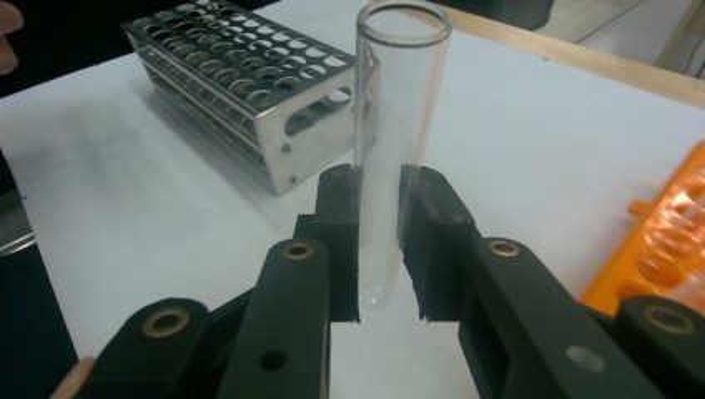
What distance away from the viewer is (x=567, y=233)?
0.245 m

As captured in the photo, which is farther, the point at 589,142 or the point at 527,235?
the point at 589,142

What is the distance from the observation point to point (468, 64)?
40.9 cm

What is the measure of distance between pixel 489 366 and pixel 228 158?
0.965 feet

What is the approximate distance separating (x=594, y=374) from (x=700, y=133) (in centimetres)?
37.8

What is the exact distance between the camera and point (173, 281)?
23.9 cm

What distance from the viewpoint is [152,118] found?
370mm

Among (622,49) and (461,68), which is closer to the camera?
(461,68)

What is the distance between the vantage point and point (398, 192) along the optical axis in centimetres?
8.3

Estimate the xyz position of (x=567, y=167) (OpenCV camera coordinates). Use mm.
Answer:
(173, -26, 288)

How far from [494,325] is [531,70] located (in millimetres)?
405

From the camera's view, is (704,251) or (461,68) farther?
(461,68)

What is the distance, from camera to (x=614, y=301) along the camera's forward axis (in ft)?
0.526

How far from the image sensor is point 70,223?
0.280 meters

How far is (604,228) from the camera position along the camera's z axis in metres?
0.245

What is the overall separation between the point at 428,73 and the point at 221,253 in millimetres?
221

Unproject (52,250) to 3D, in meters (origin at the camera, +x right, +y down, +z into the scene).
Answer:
(-0.220, 0.038, 0.263)
